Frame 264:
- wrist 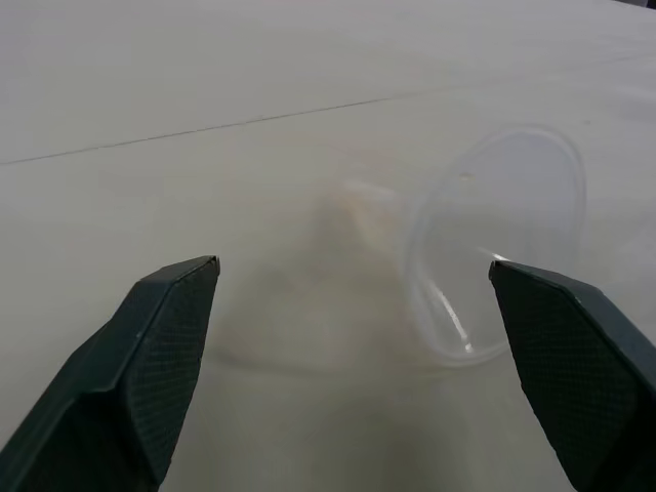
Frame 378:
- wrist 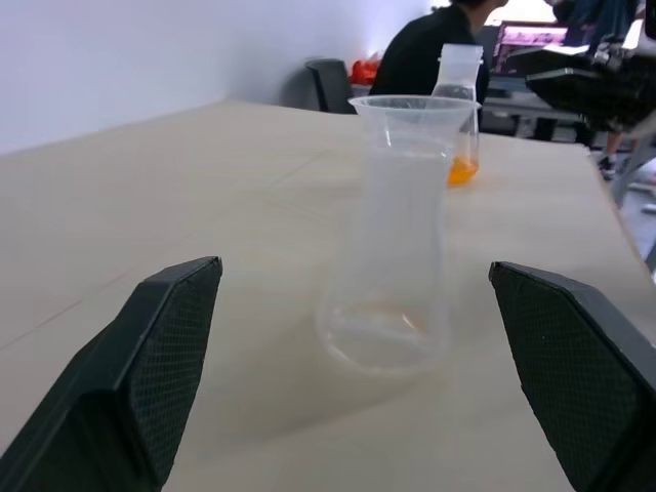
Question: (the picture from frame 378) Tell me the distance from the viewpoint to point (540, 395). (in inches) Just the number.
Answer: 3.1

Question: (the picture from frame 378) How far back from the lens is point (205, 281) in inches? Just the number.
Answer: 3.6

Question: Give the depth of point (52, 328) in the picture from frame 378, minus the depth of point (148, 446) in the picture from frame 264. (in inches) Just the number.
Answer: 7.4

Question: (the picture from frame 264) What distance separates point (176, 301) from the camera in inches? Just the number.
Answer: 2.9

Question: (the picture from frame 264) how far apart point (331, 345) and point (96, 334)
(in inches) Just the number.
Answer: 2.6

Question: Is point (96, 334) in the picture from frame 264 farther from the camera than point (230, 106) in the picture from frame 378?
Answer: No.

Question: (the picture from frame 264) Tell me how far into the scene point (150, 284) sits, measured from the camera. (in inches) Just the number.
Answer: 2.9

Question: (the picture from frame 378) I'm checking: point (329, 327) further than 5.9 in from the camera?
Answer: Yes.

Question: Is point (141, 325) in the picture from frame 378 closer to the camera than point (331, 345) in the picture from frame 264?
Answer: Yes.

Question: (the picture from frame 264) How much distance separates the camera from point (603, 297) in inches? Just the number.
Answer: 2.8

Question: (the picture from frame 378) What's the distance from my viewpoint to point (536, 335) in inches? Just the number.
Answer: 3.2

